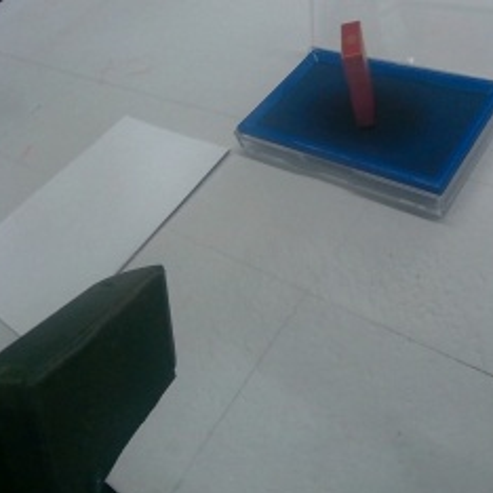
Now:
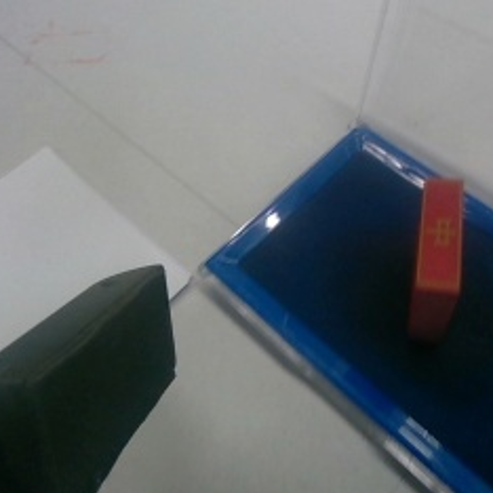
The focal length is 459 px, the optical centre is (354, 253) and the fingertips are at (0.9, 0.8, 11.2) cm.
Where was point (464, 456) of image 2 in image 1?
[397, 163]
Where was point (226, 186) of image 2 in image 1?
[241, 105]
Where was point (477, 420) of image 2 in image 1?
[402, 149]
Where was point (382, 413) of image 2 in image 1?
[350, 158]
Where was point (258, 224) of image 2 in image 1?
[264, 104]
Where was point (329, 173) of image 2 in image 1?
[300, 76]
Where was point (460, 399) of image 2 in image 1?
[392, 143]
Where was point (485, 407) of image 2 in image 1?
[406, 143]
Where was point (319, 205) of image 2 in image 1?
[297, 90]
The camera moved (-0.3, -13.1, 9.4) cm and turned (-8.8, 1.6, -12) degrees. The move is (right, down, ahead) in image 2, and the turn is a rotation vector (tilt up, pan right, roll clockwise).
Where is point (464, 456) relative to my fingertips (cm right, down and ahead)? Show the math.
Match in image 1: (397, 163)
Lens distortion: small
Corrected for the turn = (397, 163) rotated by (8.8, -1.6, 12) degrees = (412, 98)
Disparity in y = 98 − 456 = -358 px
Pixels from centre = 98 − 253 = -155 px
Depth = (focal length × move down − pixels from centre × move ahead) / disparity = (459 × (-13.1) − (-155) × 9.4) / (-358) = (-6012.9 − (-1457)) / (-358) = -4555.9 / (-358) = 12.7 cm
Right of the camera = (x − centre x) × depth / focal length = (464 − 354) × 12.7 / 459 = 3.0 cm
Down from the camera = (y − centre y) × depth / focal length = (456 − 253) × 12.7 / 459 = 5.6 cm
Offset = (right, down, depth) − fingertips = (3.0, 5.6, 12.7) − (0.9, 0.8, 11.2) = (2.1, 4.8, 1.5) cm
Would closing now pinch that exact spot? no
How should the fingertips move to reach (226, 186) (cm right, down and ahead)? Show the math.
Match in image 1: (241, 105)
Lens distortion: small
Corrected for the turn = (241, 105) rotated by (8.8, -1.6, 12) degrees = (263, -2)
Disparity in y = -2 − 186 = -188 px
Pixels from centre = -2 − 253 = -255 px
Depth = (focal length × move down − pixels from centre × move ahead) / disparity = (459 × (-13.1) − (-255) × 9.4) / (-188) = (-6012.9 − (-2397)) / (-188) = -3615.9 / (-188) = 19.2 cm
Right of the camera = (x − centre x) × depth / focal length = (226 − 354) × 19.2 / 459 = -5.4 cm
Down from the camera = (y − centre y) × depth / focal length = (186 − 253) × 19.2 / 459 = -2.8 cm
Offset = (right, down, depth) − fingertips = (-5.4, -2.8, 19.2) − (0.9, 0.8, 11.2) = (-6.3, -3.6, 8.0) cm
Would closing now pinch that exact spot? no
